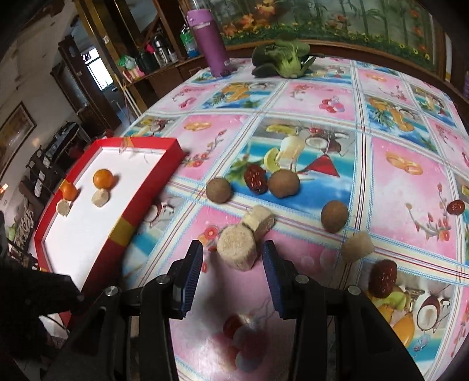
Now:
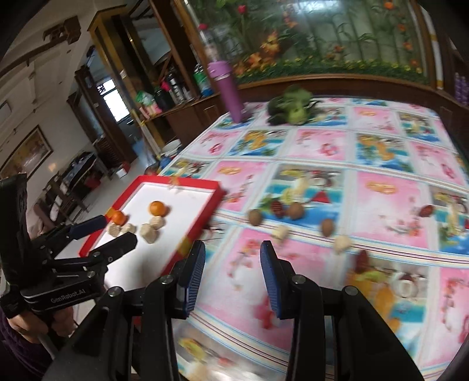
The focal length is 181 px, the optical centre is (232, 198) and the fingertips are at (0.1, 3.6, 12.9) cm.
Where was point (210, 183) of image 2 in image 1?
[165, 140]
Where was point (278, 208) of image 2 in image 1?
[256, 177]
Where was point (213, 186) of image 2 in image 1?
[169, 144]
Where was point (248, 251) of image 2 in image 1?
[206, 243]
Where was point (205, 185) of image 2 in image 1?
[160, 144]
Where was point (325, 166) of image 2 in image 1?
[328, 124]
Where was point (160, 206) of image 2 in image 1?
[105, 176]
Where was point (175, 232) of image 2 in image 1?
[114, 209]
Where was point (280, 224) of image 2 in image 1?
[259, 204]
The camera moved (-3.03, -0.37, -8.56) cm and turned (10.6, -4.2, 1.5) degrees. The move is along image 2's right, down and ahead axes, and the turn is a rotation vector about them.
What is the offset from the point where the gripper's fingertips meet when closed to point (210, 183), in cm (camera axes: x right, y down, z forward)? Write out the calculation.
Same point in image 1: (165, 140)
Lens distortion: too large to triangulate
Depth by eye ≈ 30.8 cm
Right of the camera = (x − centre x) × depth / focal length = (210 − 232) × 30.8 / 181 = -3.7 cm
Down from the camera = (y − centre y) × depth / focal length = (183 − 198) × 30.8 / 181 = -2.6 cm
Offset = (right, down, depth) − fingertips = (-3.7, -2.6, 30.8) − (0.1, 3.6, 12.9) = (-3.8, -6.2, 17.9) cm
Between the fingers? no
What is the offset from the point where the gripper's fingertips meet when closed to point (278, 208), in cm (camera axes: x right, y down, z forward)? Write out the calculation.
Same point in image 1: (256, 177)
Lens distortion: small
Without the rotation = (256, 177) rotated by (-10.6, 4.2, -1.5) degrees = (269, 210)
Disparity in x = 269 − 278 = -9 px, too small to triangulate
Depth by eye ≈ 23.5 cm
Right of the camera = (x − centre x) × depth / focal length = (278 − 232) × 23.5 / 181 = 6.0 cm
Down from the camera = (y − centre y) × depth / focal length = (208 − 198) × 23.5 / 181 = 1.3 cm
Offset = (right, down, depth) − fingertips = (6.0, 1.3, 23.5) − (0.1, 3.6, 12.9) = (5.9, -2.3, 10.6) cm
Between the fingers? no
